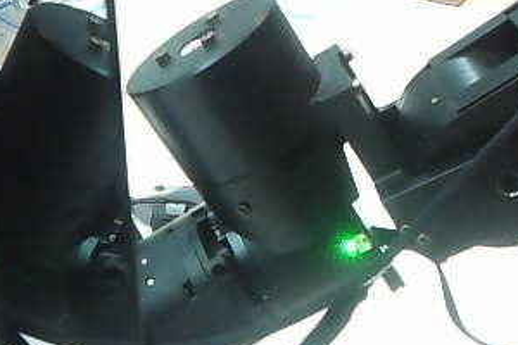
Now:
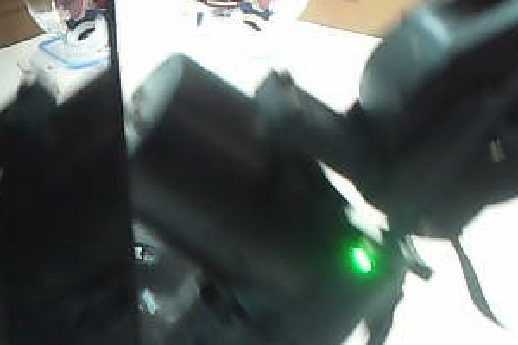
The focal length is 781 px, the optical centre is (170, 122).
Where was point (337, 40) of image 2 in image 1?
[384, 3]
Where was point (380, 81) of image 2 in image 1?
moved
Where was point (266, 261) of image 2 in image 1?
moved
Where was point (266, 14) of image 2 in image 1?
out of view
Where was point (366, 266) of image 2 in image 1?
moved
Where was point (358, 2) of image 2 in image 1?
out of view
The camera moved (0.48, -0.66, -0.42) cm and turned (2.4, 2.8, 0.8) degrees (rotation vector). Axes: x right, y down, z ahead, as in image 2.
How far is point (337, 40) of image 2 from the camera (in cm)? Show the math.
Same point in image 1: (384, 3)
Lens distortion: small
With the camera's turn undone = (384, 3) rotated by (-2.4, -2.8, -0.8) degrees = (341, 35)
Disparity in y = 35 − 40 = -5 px, too small to triangulate
Depth by eye ≈ 118.2 cm
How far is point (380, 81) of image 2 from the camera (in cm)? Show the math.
Same point in image 1: it moved, so can't triangulate
Depth by eye ≈ 24.6 cm
